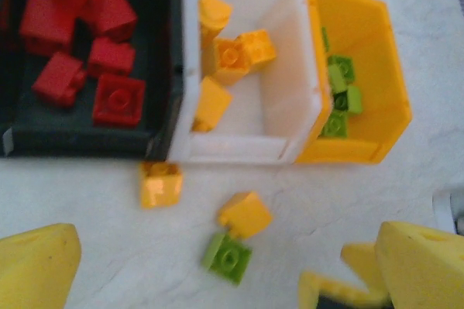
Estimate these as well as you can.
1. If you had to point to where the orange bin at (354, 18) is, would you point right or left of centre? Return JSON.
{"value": "right"}
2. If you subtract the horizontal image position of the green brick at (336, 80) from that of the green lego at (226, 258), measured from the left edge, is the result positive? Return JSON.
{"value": "no"}
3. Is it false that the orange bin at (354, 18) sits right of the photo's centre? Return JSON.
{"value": "no"}
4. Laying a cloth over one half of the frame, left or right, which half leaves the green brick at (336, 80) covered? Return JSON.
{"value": "right"}
